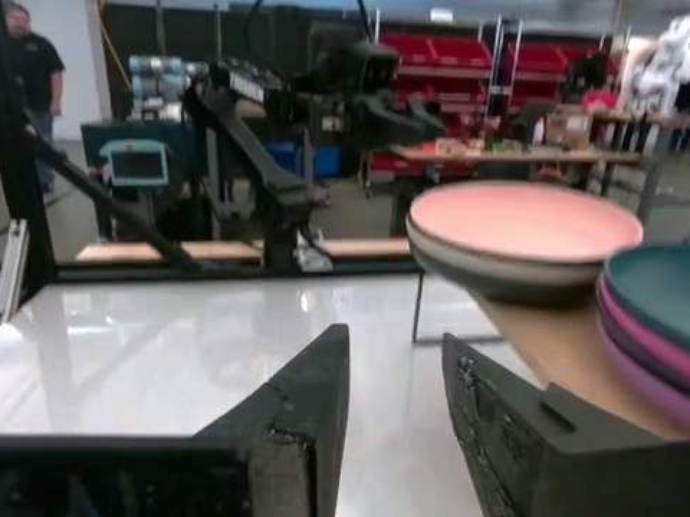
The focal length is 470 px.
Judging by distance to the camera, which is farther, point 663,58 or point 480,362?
point 663,58

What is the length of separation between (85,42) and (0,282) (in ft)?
15.004

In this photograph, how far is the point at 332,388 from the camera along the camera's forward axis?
0.242 ft

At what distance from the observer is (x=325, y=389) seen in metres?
0.072

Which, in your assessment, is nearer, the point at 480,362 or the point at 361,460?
the point at 480,362

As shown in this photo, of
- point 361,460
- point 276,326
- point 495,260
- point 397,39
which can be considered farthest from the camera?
point 397,39

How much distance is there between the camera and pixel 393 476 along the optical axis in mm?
386

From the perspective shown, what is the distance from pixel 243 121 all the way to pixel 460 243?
1.823 ft

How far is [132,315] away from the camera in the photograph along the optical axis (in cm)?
61.5

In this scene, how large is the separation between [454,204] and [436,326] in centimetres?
22.7

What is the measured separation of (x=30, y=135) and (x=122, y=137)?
209.2cm

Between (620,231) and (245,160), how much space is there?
544 millimetres

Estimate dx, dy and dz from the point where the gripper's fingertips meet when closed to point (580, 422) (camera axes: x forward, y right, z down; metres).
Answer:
(-0.048, 0.021, 0.003)

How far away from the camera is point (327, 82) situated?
0.571 meters

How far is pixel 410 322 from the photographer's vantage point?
627 mm

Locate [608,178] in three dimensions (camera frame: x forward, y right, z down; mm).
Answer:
(3593, 2057, -623)

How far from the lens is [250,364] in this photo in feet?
1.718

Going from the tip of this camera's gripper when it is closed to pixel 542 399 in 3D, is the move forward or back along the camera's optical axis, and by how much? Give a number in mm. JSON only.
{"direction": "back", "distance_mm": 41}

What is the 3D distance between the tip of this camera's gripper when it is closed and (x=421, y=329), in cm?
51.0

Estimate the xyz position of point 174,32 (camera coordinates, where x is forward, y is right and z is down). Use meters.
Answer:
(3.533, -1.307, -1.738)

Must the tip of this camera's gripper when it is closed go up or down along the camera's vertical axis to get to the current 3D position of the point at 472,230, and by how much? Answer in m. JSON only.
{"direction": "up", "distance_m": 0.042}

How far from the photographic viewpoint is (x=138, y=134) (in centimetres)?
247.5

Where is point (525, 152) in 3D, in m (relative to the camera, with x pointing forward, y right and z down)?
(3.087, 1.205, -0.706)

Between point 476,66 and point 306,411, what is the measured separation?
162.95 inches

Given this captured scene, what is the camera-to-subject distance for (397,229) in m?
3.184

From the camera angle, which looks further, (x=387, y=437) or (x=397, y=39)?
(x=397, y=39)

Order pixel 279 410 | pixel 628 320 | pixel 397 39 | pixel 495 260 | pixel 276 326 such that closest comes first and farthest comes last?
pixel 279 410 < pixel 628 320 < pixel 495 260 < pixel 276 326 < pixel 397 39
